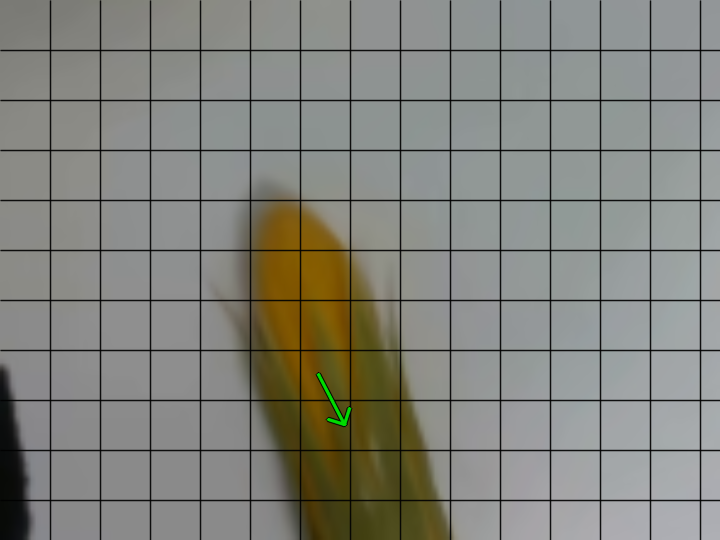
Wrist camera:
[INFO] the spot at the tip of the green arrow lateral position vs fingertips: 1.9 inches to the left.
